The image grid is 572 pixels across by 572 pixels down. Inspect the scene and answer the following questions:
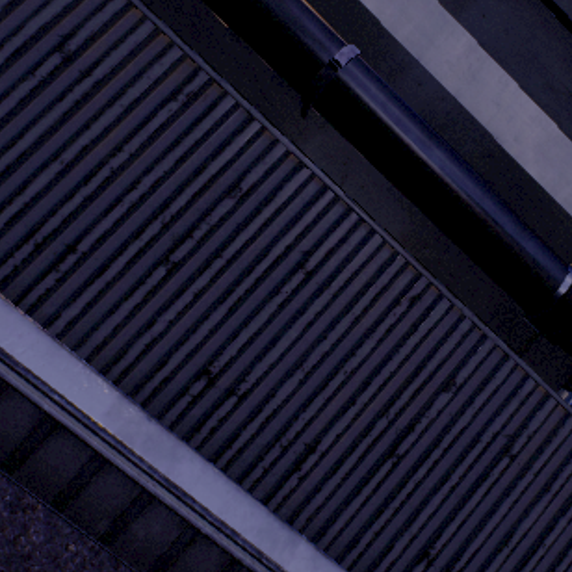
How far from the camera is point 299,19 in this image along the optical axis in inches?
324

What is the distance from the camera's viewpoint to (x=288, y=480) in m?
5.19

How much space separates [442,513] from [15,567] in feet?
11.9

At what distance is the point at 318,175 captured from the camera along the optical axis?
507 centimetres

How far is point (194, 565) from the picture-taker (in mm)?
5121

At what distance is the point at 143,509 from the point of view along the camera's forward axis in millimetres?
5052

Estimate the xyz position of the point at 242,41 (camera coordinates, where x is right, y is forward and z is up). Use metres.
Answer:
(-0.64, 9.68, 3.93)

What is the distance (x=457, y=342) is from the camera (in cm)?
518

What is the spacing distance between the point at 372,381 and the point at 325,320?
67cm

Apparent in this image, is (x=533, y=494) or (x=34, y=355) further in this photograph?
(x=533, y=494)

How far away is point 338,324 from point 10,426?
2586mm

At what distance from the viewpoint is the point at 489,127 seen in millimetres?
9831

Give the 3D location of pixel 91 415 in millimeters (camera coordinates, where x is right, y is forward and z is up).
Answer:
(-1405, 4940, -963)

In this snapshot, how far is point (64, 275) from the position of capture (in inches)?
200

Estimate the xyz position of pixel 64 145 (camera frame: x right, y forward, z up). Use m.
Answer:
(-1.67, 5.04, 1.11)

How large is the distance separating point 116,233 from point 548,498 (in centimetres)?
447

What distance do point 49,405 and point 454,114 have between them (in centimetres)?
776

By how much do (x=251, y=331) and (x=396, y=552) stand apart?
2.33 metres

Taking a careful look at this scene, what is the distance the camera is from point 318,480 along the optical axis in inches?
206
